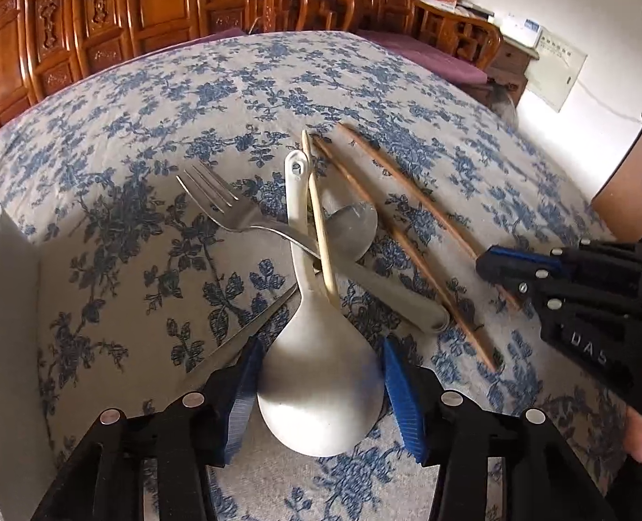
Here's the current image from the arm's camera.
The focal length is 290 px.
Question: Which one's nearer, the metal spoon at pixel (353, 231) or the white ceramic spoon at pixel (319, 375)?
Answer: The white ceramic spoon

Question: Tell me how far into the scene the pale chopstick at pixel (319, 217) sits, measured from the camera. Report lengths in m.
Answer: 0.162 metres

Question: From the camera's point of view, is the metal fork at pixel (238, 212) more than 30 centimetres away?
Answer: No

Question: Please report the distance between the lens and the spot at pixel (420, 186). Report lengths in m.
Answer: 0.208 metres

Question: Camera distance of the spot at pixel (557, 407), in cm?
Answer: 11.8 centimetres

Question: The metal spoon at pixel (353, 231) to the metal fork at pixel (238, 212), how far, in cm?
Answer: 7.1 centimetres

